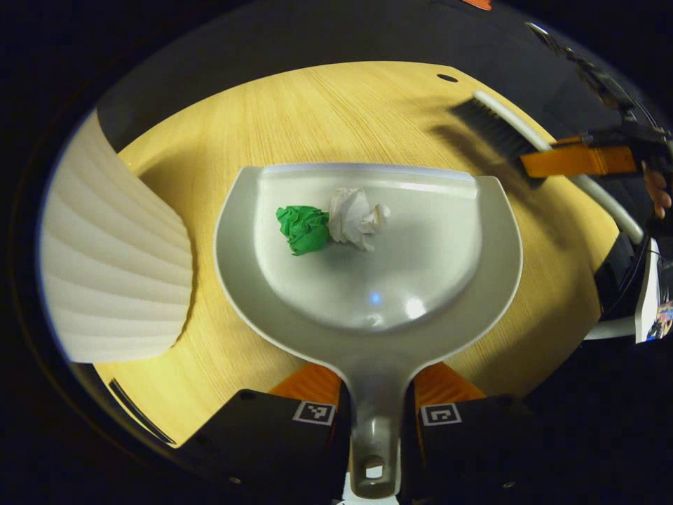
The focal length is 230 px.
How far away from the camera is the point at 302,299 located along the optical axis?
15.1 cm

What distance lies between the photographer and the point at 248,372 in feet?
0.554

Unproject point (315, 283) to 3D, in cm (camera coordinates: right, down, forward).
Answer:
(-1.5, 2.4, 15.4)

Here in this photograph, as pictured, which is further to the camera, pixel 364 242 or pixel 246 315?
pixel 364 242

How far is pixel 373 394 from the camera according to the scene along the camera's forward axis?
0.084 m

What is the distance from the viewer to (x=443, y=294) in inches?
5.48

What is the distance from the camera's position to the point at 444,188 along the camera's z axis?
157mm

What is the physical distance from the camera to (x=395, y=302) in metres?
0.143

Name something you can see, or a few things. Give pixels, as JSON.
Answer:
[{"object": "white ribbed bin", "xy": [116, 266]}]

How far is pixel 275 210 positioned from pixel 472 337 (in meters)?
0.165

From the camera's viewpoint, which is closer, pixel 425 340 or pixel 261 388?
pixel 425 340

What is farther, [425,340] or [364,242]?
[364,242]

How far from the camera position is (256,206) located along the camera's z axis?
0.551ft

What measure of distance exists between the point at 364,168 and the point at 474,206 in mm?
96

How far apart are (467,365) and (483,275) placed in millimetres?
105

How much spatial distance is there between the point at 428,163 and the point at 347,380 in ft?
0.829

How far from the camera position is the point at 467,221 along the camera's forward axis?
0.151m

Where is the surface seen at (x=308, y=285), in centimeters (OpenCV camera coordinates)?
(-2.0, 2.5, 15.4)
